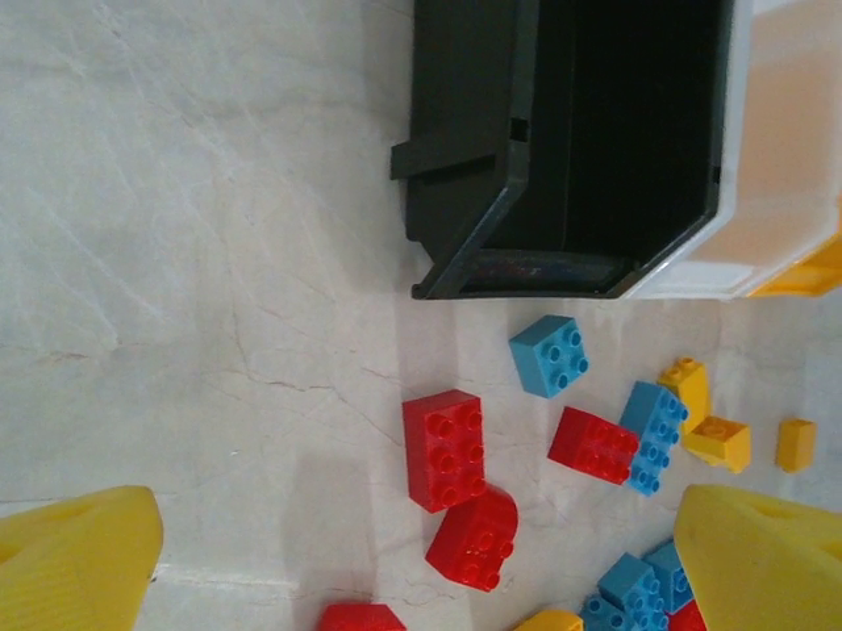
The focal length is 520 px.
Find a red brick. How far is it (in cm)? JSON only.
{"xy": [445, 450], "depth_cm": 22.9}
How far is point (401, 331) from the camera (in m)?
0.235
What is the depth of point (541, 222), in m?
0.271
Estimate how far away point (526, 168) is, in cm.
16.2
